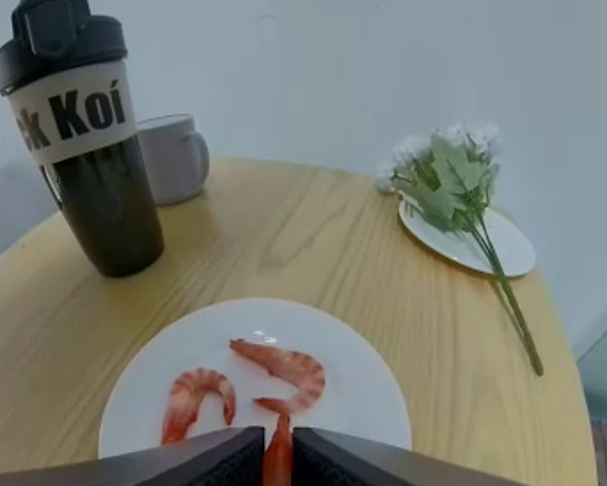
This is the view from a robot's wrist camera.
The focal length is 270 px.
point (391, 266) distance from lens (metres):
0.232
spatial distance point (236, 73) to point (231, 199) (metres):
0.383
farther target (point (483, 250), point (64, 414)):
point (483, 250)
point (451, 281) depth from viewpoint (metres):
0.220
